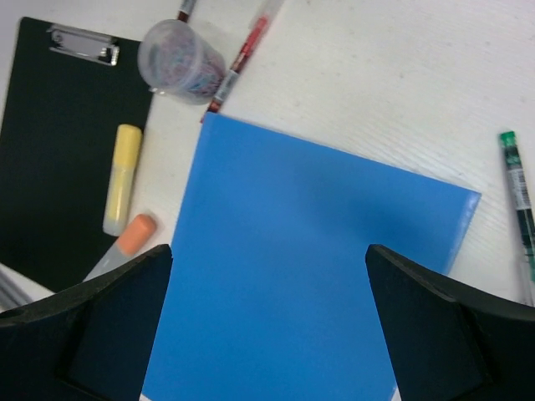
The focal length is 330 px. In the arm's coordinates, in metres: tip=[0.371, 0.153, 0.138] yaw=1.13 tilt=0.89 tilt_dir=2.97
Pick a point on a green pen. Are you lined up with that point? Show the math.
Green pen: pixel (521, 204)
Going straight down, the gripper lands at: (320, 229)
Error right in the picture ≈ 0.148 m
Error up in the picture ≈ 0.021 m
Picture right, in the arm's axes = (cos(yaw), sin(yaw)) = (cos(1.13), sin(1.13)) = (0.427, 0.904)
Picture up, in the arm's axes = (-sin(yaw), cos(yaw)) = (-0.904, 0.427)
Move = error right × picture right + error up × picture up = 0.148 × (0.427, 0.904) + 0.021 × (-0.904, 0.427) = (0.044, 0.143) m
Target = tip + move = (0.371, 0.153) + (0.044, 0.143) = (0.415, 0.296) m
Length of the move = √(0.044² + 0.143²) = 0.150 m
Lined up (within 0.02 m)? 0.150 ≥ 0.02, so no
